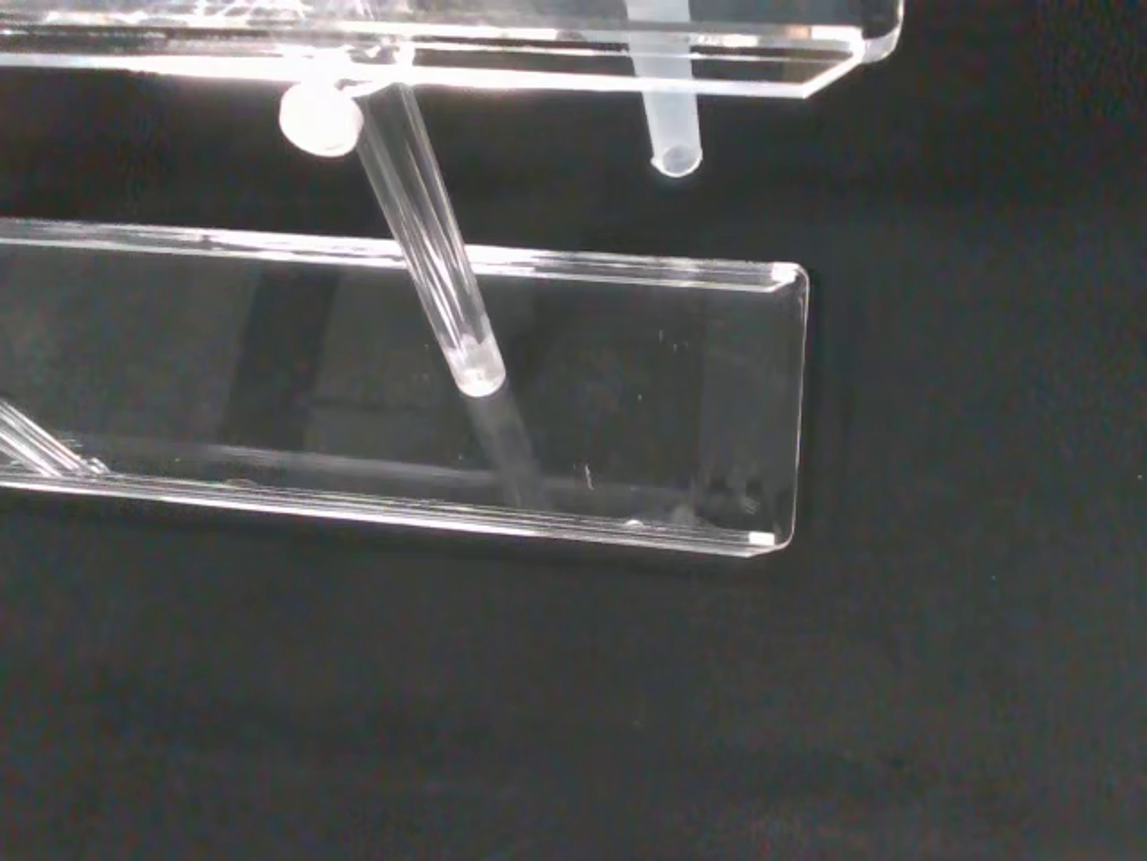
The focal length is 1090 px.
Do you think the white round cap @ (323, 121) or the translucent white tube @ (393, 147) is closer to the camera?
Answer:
white round cap
